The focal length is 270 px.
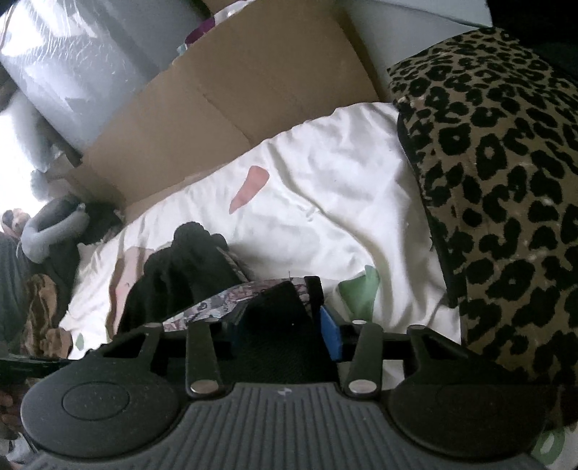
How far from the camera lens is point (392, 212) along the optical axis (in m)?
0.197

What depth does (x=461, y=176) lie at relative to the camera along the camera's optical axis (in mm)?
127

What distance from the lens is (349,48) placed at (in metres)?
0.256

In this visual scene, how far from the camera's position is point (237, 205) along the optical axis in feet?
1.168

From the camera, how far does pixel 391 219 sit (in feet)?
0.642

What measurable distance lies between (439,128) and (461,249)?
80mm

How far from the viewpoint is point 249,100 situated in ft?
1.175

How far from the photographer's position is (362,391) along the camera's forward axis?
52mm

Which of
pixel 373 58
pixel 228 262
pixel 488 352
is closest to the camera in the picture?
pixel 488 352

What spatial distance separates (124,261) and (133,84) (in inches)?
15.09

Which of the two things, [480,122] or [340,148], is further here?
[340,148]

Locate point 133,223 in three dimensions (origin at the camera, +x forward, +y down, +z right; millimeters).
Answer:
(529, -45, -341)

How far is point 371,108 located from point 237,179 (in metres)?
0.220

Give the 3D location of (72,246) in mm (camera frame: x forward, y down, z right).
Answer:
(549, 7, -572)

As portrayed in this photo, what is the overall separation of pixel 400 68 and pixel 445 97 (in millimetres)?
108

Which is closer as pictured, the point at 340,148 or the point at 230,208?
the point at 340,148

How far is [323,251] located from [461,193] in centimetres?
13.0

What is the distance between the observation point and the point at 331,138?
0.294m

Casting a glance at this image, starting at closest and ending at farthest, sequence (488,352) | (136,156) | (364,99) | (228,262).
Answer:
(488,352) → (228,262) → (364,99) → (136,156)

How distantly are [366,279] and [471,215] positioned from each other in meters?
0.089

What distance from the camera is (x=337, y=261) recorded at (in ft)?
0.711

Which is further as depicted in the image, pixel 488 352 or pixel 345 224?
pixel 345 224

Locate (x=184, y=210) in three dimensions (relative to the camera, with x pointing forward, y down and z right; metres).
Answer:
(0.436, -0.058, -0.174)
